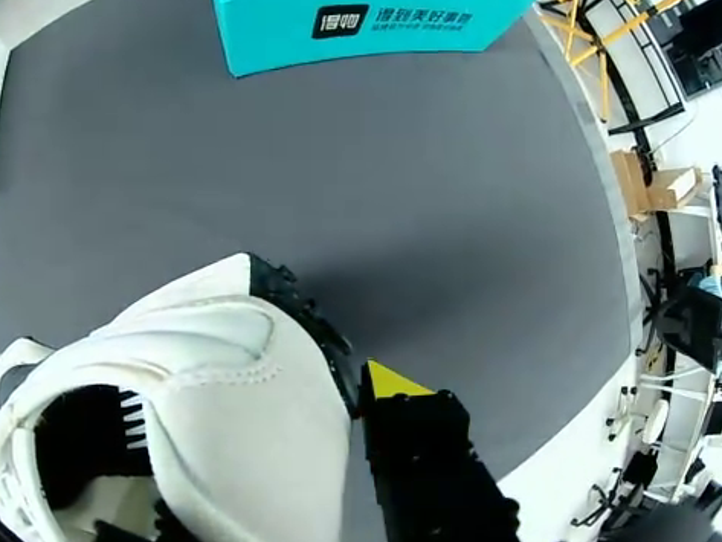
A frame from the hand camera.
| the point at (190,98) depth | 30 cm. |
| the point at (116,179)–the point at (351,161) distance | 28 cm. |
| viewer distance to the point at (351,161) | 35 cm. |
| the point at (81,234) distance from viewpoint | 26 cm. |
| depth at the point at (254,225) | 32 cm. |
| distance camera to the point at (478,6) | 28 cm. |
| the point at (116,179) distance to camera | 27 cm. |
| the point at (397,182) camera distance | 37 cm. |
